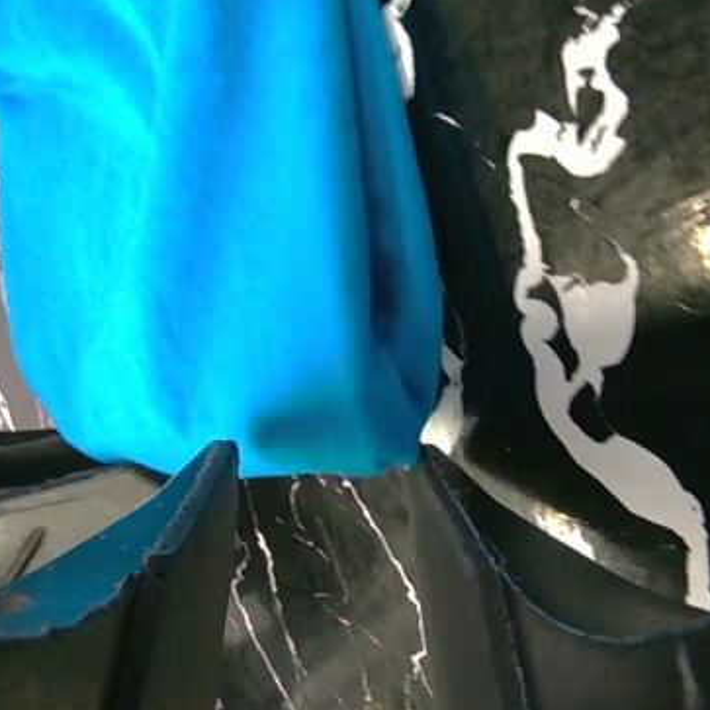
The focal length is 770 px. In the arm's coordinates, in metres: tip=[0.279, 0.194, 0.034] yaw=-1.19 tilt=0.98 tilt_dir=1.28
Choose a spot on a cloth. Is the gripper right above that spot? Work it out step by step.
Cloth: at (173, 49)
Spot straight below the gripper: (339, 455)
Gap right in the image ≈ -0.038 m
Gap up in the image ≈ 0.077 m
Image right, in the arm's axes = (cos(yaw), sin(yaw)) = (cos(-1.19), sin(-1.19)) = (0.372, -0.928)
Image up, in the arm's axes = (-sin(yaw), cos(yaw)) = (0.928, 0.372)
Move = gap right * image right + gap up * image up = -0.038 * (0.372, -0.928) + 0.077 * (0.928, 0.372) = (0.057, 0.064) m
New position = tip + move = (0.279, 0.194) + (0.057, 0.064) = (0.336, 0.258) m
Distance to move = sqrt(0.057^2 + 0.064^2) = 0.086 m
Lined up (within 0.02 m)? 0.086 >= 0.02, so no
